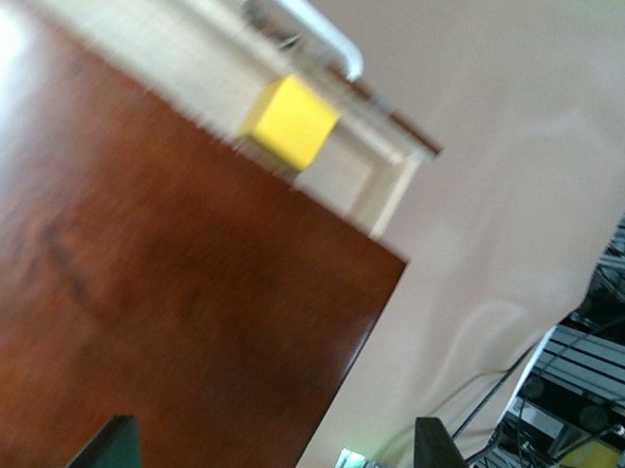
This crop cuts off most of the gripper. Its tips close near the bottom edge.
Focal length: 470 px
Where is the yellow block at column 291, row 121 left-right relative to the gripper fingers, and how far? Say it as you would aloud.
Right by one centimetre.
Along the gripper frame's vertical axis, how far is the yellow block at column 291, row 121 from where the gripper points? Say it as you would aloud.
Up by eighteen centimetres.
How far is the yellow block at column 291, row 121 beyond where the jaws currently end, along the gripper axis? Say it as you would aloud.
Twenty-four centimetres.
